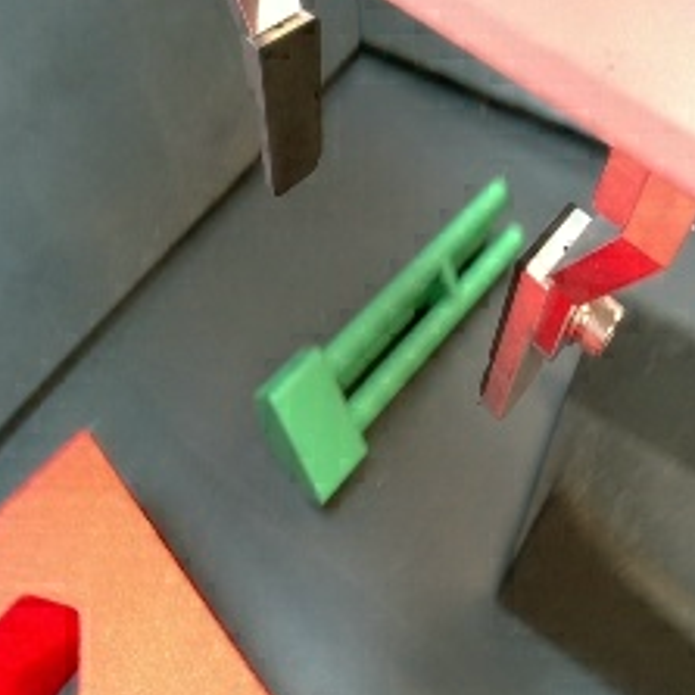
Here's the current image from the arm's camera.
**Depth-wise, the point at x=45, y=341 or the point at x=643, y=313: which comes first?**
point at x=643, y=313

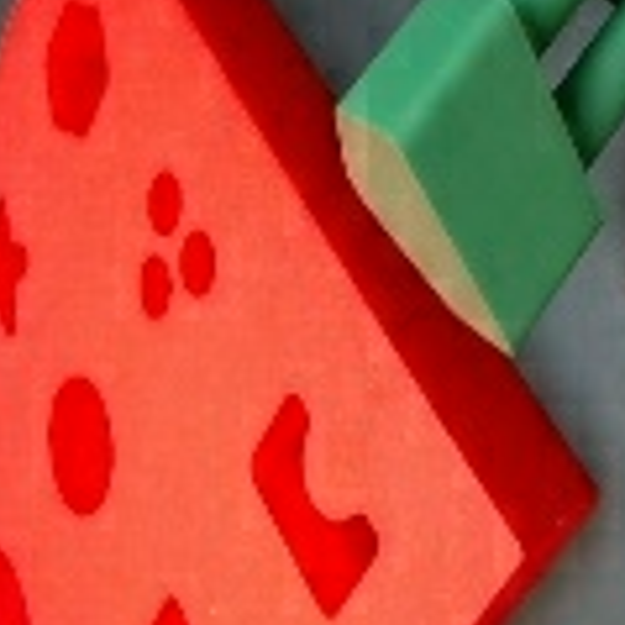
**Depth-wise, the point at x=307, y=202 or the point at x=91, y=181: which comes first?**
point at x=307, y=202

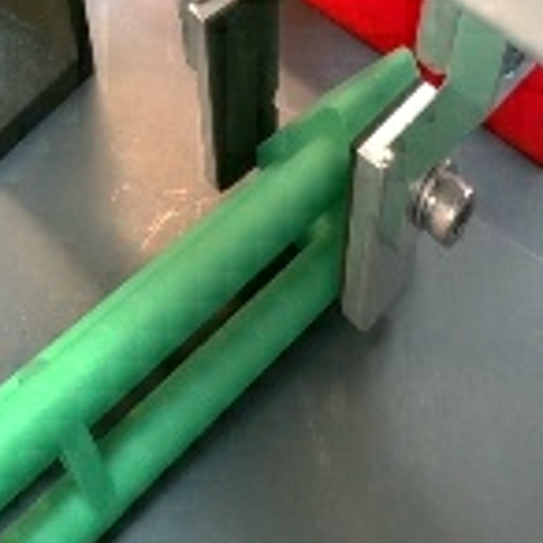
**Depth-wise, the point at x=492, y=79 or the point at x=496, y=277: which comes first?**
point at x=492, y=79

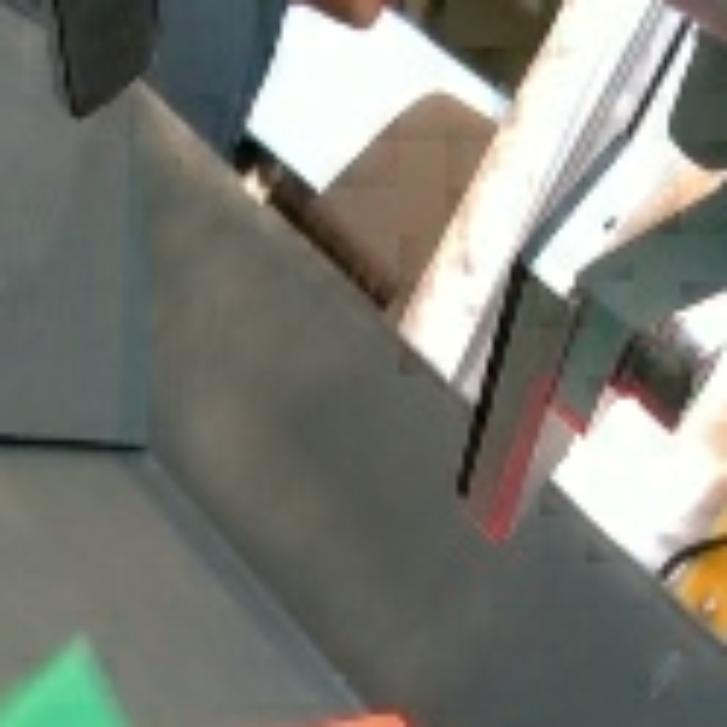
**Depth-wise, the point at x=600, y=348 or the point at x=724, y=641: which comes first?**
point at x=600, y=348

